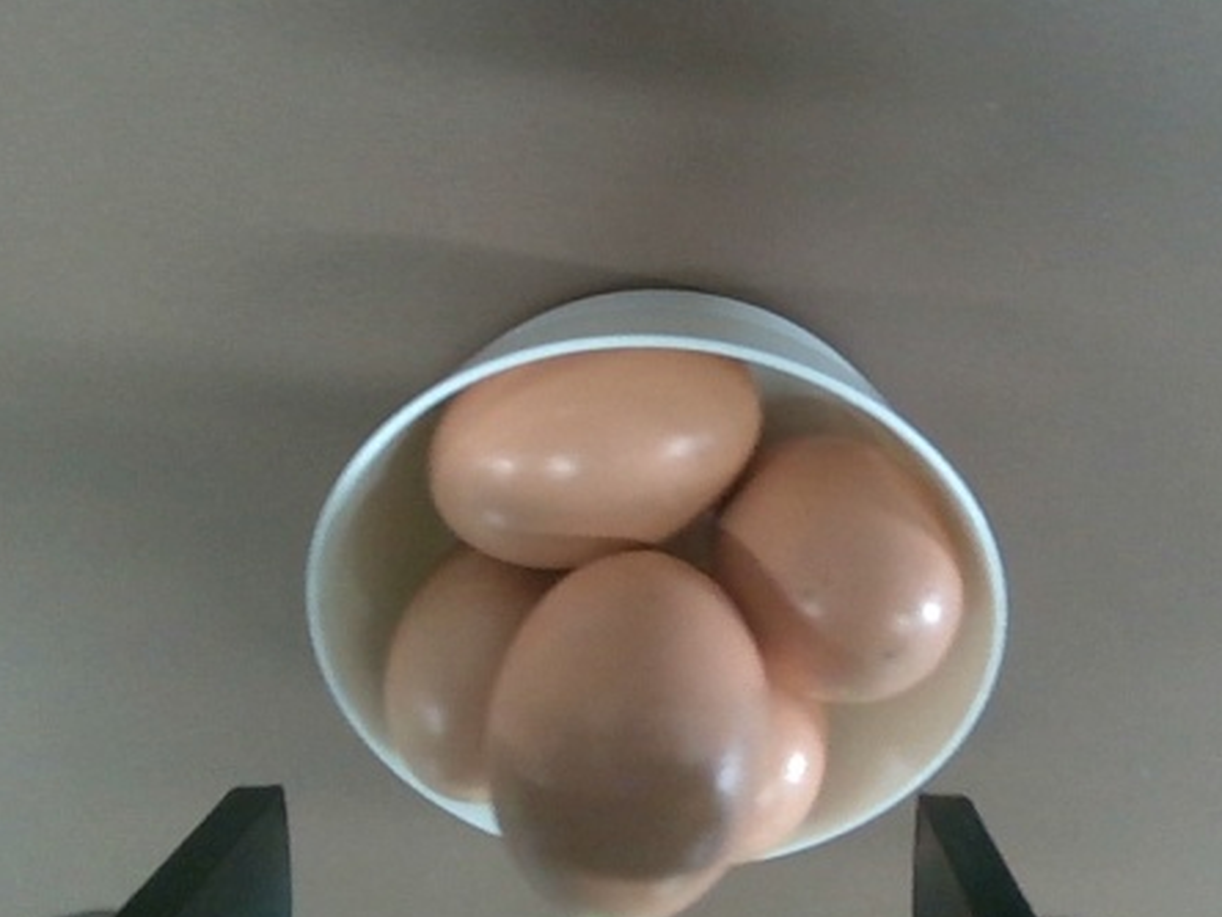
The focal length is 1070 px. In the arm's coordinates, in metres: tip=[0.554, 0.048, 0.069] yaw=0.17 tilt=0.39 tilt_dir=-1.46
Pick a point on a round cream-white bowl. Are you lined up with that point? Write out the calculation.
Round cream-white bowl: at (359, 568)
Going straight down, the gripper lands at: (613, 818)
Error right in the picture ~ -0.048 m
Error up in the picture ~ 0.017 m
Picture right, in the arm's axes = (cos(yaw), sin(yaw)) = (cos(0.17), sin(0.17)) = (0.986, 0.169)
Picture up, in the arm's axes = (-sin(yaw), cos(yaw)) = (-0.169, 0.986)
Move = error right * picture right + error up * picture up = -0.048 * (0.986, 0.169) + 0.017 * (-0.169, 0.986) = (-0.050, 0.009) m
New position = tip + move = (0.554, 0.048) + (-0.050, 0.009) = (0.504, 0.057) m
Distance to move = sqrt((-0.050)**2 + 0.009**2) = 0.051 m
Lined up (within 0.02 m)? 0.051 >= 0.02, so no
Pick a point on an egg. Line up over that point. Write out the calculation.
Egg: at (626, 728)
Going straight down, the gripper lands at: (613, 818)
Error right in the picture ~ 0.002 m
Error up in the picture ~ 0.013 m
Picture right, in the arm's axes = (cos(yaw), sin(yaw)) = (cos(0.17), sin(0.17)) = (0.986, 0.169)
Picture up, in the arm's axes = (-sin(yaw), cos(yaw)) = (-0.169, 0.986)
Move = error right * picture right + error up * picture up = 0.002 * (0.986, 0.169) + 0.013 * (-0.169, 0.986) = (0.000, 0.013) m
New position = tip + move = (0.554, 0.048) + (0.000, 0.013) = (0.554, 0.061) m
Distance to move = sqrt(0.000**2 + 0.013**2) = 0.013 m
Lined up before moving (within 0.02 m)? 0.013 < 0.02, so yes
